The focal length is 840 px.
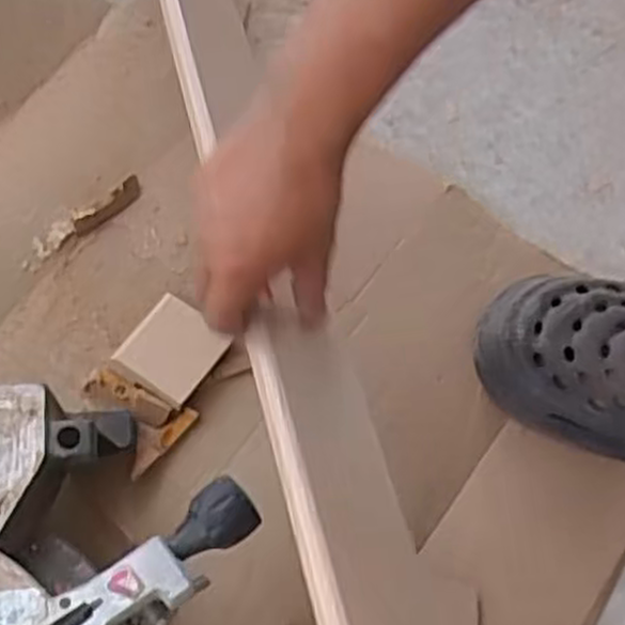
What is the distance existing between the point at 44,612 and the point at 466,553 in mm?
284

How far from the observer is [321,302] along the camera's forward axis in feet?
1.725

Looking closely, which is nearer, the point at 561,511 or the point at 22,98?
the point at 561,511

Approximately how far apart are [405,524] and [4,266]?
363mm

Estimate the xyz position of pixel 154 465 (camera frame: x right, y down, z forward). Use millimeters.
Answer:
(-114, 110, 589)

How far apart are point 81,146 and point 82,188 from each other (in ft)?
0.135

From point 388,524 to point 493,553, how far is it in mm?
74

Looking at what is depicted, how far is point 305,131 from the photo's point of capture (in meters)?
0.451

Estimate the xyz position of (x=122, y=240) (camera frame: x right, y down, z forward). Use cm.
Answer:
(-15.5, -5.8, 67.2)

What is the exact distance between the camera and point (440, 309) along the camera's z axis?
0.665 m

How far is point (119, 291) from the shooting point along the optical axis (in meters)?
0.652

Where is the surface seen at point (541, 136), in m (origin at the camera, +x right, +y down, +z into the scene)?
(0.188, -0.148, 0.765)

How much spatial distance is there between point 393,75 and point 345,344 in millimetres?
233

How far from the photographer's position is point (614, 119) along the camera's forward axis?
2.551ft

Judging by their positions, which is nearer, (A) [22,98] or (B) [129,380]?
(B) [129,380]

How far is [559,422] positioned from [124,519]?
314 millimetres

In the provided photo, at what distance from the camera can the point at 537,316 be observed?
2.001 ft

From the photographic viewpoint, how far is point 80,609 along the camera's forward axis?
0.469 meters

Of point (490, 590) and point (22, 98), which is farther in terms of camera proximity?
point (22, 98)

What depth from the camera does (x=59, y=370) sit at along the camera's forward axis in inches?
24.25

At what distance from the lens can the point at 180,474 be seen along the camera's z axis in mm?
590
